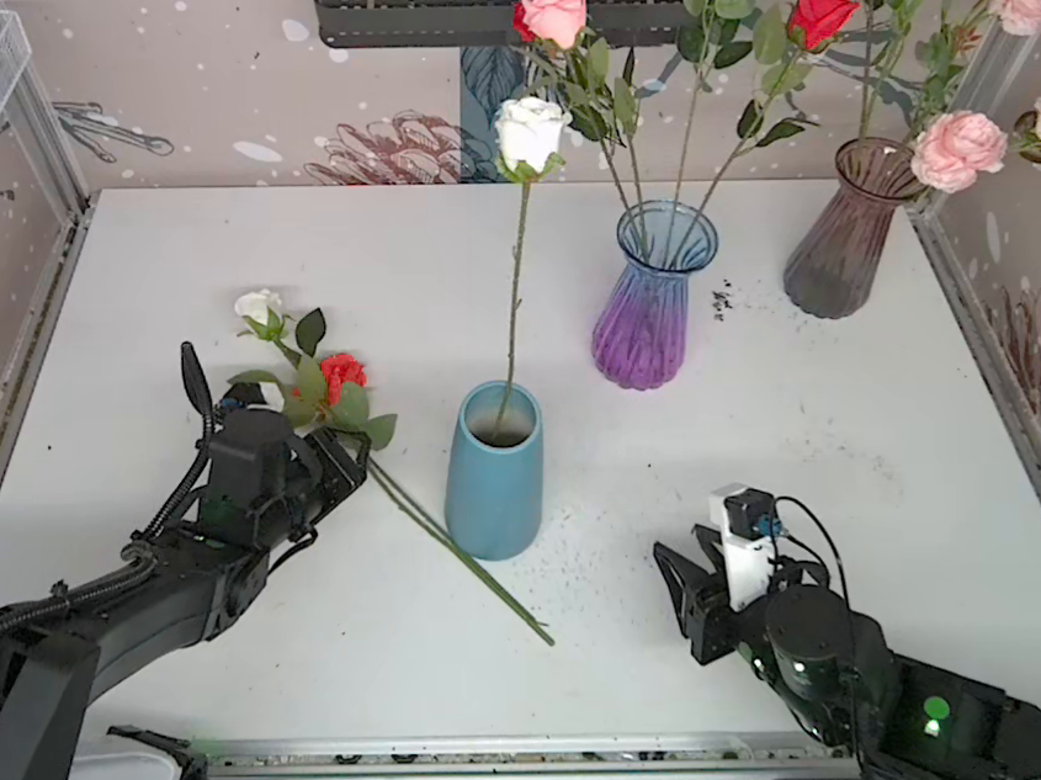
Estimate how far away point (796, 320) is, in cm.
110.6
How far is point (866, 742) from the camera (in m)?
0.609
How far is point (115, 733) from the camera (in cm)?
66.4
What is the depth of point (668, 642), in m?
0.854
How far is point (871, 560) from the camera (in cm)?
92.0
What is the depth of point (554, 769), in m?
0.803
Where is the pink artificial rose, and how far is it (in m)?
(605, 110), 0.867 m
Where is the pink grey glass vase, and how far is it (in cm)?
(832, 269), 107.2 cm
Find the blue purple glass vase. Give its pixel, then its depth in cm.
(642, 325), 109.8 cm
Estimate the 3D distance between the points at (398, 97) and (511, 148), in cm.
55.6
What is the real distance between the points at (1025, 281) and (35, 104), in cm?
125.0
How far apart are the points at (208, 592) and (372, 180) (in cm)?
74.5
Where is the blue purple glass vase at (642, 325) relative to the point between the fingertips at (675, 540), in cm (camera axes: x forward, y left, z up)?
28.7, -3.0, 17.6
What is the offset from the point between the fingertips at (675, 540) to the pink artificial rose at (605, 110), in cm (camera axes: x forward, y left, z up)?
5.6, 5.4, 39.9
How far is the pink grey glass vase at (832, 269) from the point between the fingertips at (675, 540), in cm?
43.8
